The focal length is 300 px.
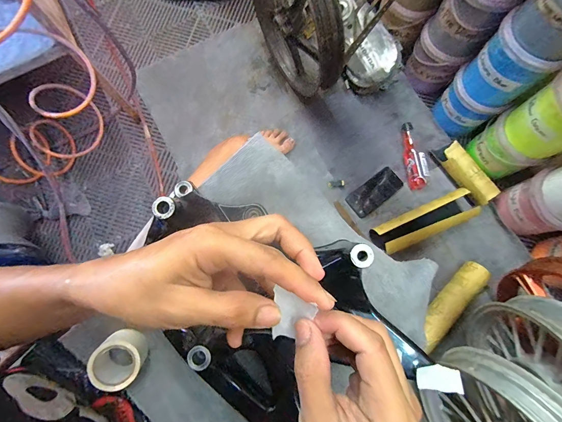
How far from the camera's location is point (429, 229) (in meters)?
0.790

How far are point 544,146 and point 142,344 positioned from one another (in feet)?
2.908

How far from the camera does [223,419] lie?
0.366 metres

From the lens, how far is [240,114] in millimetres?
943

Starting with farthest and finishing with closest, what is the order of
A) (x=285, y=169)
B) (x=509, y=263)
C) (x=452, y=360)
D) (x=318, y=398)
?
(x=509, y=263) > (x=452, y=360) > (x=285, y=169) > (x=318, y=398)

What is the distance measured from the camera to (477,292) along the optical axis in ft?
2.581

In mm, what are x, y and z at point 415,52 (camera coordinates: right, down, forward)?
(388, -455, 874)

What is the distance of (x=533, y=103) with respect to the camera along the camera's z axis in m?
0.666

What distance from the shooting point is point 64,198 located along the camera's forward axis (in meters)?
0.877

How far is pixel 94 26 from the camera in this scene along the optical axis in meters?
0.989

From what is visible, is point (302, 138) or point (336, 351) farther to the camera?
point (302, 138)

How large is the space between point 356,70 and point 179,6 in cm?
63.5

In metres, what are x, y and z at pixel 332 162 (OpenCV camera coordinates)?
(0.153, -0.145, 0.909)

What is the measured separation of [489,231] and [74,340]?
3.236 feet

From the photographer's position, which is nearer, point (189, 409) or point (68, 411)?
point (68, 411)

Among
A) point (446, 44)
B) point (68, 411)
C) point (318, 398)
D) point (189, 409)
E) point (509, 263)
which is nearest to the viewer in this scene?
point (318, 398)

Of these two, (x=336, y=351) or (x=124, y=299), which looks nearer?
(x=124, y=299)

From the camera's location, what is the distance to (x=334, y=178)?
0.894 m

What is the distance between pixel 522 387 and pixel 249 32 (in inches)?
44.54

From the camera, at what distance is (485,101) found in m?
0.766

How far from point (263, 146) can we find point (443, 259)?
2.183 ft

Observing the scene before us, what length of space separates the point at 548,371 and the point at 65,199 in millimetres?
1216

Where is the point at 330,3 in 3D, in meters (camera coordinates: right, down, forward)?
(0.104, -0.438, 0.642)
